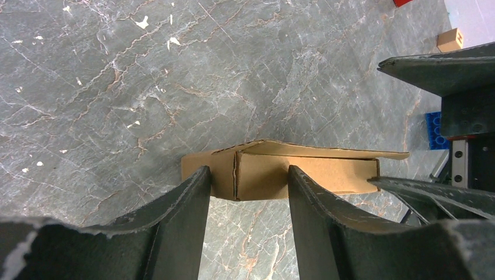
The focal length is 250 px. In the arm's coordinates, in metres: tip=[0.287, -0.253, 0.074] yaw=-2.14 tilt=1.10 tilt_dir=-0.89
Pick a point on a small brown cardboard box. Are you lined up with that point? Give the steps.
Small brown cardboard box: at (248, 165)
Spot straight below the gripper: (248, 172)
Gap right in the image ≈ -0.009 m
Gap up in the image ≈ 0.004 m
Image right, in the arm's axes = (cos(yaw), sin(yaw)) = (cos(-2.14), sin(-2.14)) = (-0.539, -0.842)
Image up, in the arm's axes = (-sin(yaw), cos(yaw)) = (0.842, -0.539)
Move = gap right × image right + gap up × image up = -0.009 × (-0.539, -0.842) + 0.004 × (0.842, -0.539) = (0.008, 0.005) m
Target = tip + move = (0.287, -0.253) + (0.008, 0.005) = (0.295, -0.248) m
Length of the move = √(0.008² + 0.005²) = 0.009 m
Lined up (within 0.02 m)? 0.009 < 0.02, so yes
